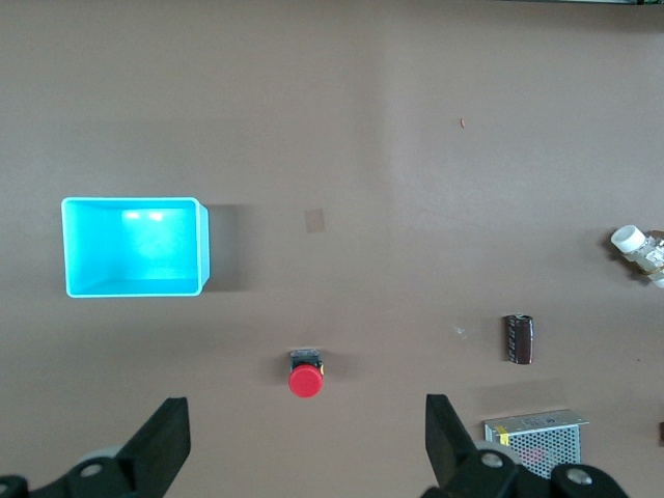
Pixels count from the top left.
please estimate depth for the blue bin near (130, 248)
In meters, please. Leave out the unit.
0.50
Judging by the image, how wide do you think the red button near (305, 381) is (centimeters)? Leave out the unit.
4
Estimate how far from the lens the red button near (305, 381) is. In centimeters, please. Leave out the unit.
46
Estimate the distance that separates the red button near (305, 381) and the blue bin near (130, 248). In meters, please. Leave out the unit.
0.27
